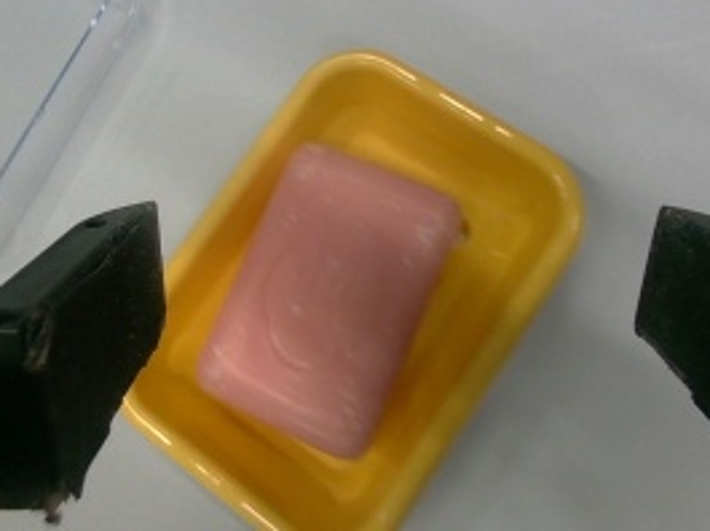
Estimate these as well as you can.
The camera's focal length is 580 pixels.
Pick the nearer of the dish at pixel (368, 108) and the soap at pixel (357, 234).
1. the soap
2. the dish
1

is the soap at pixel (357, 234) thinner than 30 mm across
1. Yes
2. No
2

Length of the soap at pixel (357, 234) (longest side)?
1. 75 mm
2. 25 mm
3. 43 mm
1

